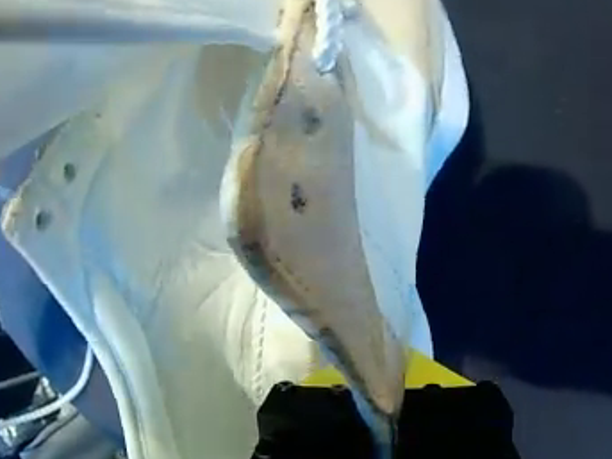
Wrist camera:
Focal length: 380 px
From the lens, the spot at (603, 149) is about 165 mm away.
In camera coordinates, the spot at (587, 408) has a depth of 173 mm.
From the lens, the spot at (561, 77) is about 173 mm away.
Looking through the camera, the spot at (566, 356) is about 181 mm away.
The depth of the spot at (468, 31) is 197 mm.
The z-distance from the camera to the spot at (537, 350) is 189 mm.
Measured from the camera, the spot at (496, 131) is 194 mm away.
The straight-line distance between the spot at (561, 77) and the spot at (587, 408) is 216 mm.
